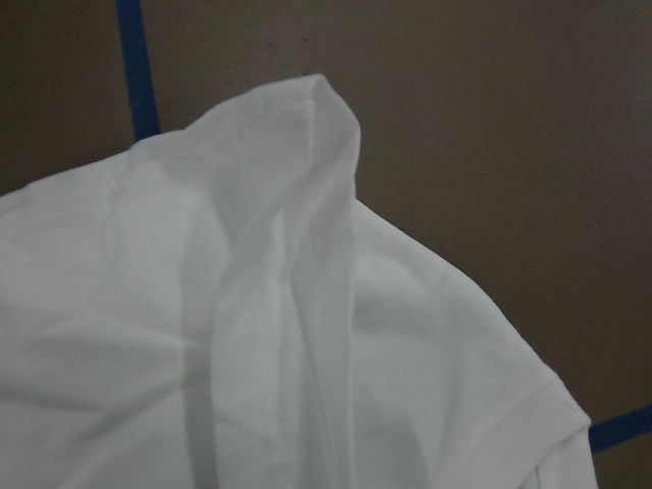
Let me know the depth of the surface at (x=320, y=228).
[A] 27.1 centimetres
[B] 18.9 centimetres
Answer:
[B] 18.9 centimetres
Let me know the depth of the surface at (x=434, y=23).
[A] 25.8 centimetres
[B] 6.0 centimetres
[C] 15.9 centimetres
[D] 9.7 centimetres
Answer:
[A] 25.8 centimetres
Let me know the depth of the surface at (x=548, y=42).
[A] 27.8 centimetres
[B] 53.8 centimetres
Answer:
[A] 27.8 centimetres
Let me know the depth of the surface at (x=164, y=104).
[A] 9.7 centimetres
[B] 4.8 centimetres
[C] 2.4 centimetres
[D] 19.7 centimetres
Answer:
[D] 19.7 centimetres
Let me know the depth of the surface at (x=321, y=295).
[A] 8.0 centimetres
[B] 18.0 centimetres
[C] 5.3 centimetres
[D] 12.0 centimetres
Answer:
[B] 18.0 centimetres
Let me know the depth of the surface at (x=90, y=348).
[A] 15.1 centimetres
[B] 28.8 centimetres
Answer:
[A] 15.1 centimetres
